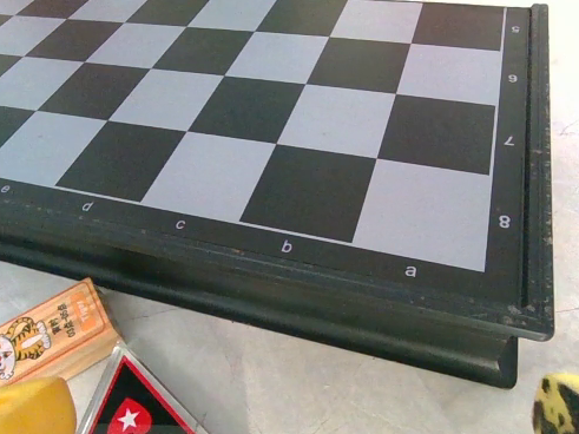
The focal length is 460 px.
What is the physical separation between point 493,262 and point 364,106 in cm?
8.5

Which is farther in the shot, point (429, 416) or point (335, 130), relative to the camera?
point (335, 130)

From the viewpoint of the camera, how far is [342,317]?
0.161m

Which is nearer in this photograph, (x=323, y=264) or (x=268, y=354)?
(x=323, y=264)

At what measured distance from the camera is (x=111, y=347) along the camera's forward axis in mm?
172

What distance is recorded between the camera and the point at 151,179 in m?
0.178

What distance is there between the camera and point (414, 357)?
16.0cm

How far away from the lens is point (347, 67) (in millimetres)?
211

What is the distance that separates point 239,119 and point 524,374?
0.144 meters

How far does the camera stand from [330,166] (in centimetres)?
17.2

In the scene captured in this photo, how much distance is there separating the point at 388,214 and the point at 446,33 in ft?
0.382

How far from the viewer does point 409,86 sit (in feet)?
0.647

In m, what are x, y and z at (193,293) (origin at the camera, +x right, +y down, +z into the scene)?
(-0.037, 0.030, 0.180)

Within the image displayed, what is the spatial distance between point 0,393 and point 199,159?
11.4cm

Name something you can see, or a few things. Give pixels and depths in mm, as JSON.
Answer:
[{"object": "wooden block", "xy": [30, 348], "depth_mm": 166}]

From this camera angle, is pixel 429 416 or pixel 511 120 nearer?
pixel 429 416

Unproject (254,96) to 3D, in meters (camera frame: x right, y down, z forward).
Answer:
(-0.015, -0.053, 0.205)

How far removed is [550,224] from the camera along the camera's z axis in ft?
0.472
